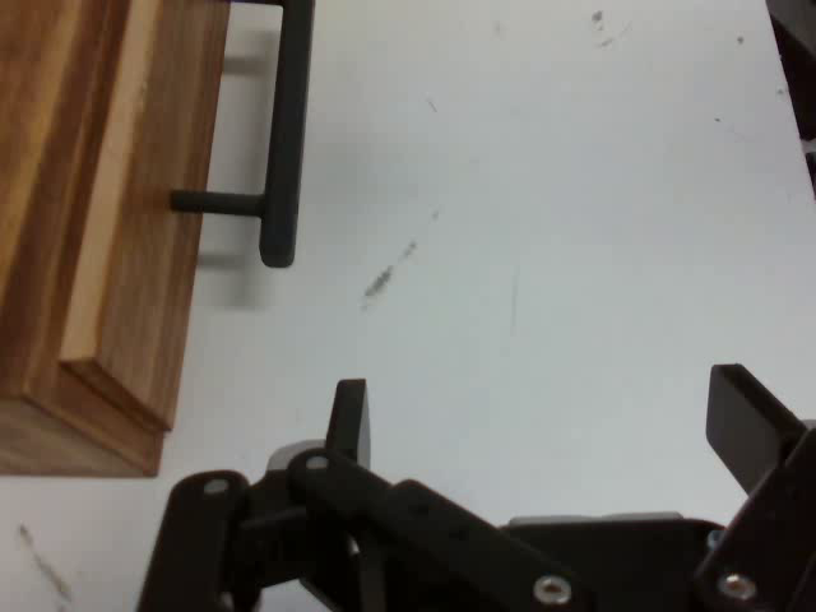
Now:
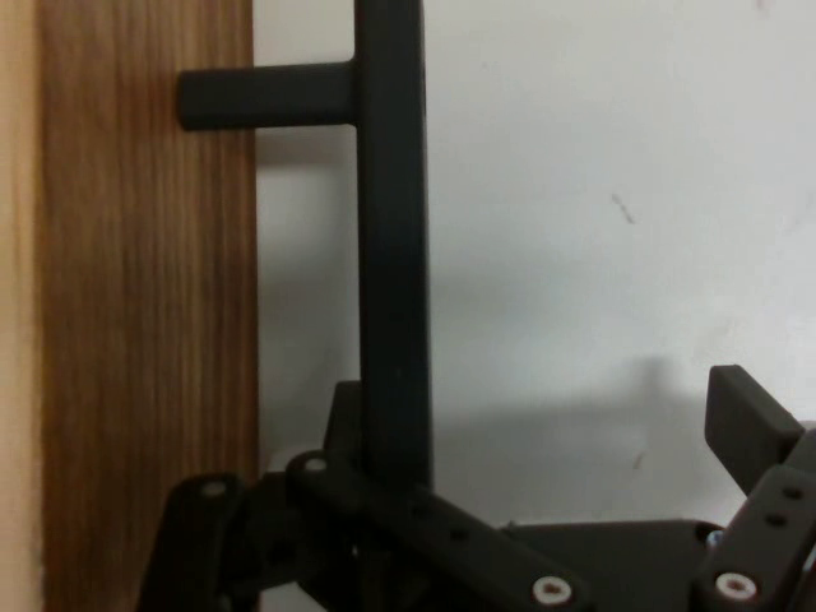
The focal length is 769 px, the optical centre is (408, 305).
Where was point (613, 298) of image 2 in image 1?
[423, 142]
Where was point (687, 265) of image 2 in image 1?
[459, 131]
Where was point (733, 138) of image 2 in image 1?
[482, 81]
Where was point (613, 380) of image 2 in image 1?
[421, 178]
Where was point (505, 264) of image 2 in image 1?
[370, 124]
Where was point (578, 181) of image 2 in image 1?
[409, 92]
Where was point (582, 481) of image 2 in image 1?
[401, 222]
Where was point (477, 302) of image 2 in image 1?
[355, 140]
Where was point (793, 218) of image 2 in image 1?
[508, 115]
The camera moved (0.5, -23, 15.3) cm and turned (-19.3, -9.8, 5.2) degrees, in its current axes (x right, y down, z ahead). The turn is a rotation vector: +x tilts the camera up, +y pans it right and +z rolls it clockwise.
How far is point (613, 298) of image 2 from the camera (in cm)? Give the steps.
Match in image 1: (423, 142)
Lens distortion: small
With the camera's turn undone = (423, 142) rotated by (19.3, 9.8, -5.2) degrees = (539, -176)
Parallax in y = -176 - 298 = -474 px
Pixels from centre = -176 - 305 = -481 px
Depth = (focal length · move down - pixels from centre · move ahead) / parallax = (769 · (-23) - (-481) · 15.3) / (-474) = (-17687 - (-7359.3)) / (-474) = -10327.7 / (-474) = 21.8 cm
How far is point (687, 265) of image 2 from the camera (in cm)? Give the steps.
Match in image 1: (459, 131)
Lens distortion: small
With the camera's turn undone = (459, 131) rotated by (19.3, 9.8, -5.2) degrees = (581, -198)
Parallax in y = -198 - 265 = -463 px
Pixels from centre = -198 - 305 = -503 px
Depth = (focal length · move down - pixels from centre · move ahead) / parallax = (769 · (-23) - (-503) · 15.3) / (-463) = (-17687 - (-7695.9)) / (-463) = -9991.1 / (-463) = 21.6 cm
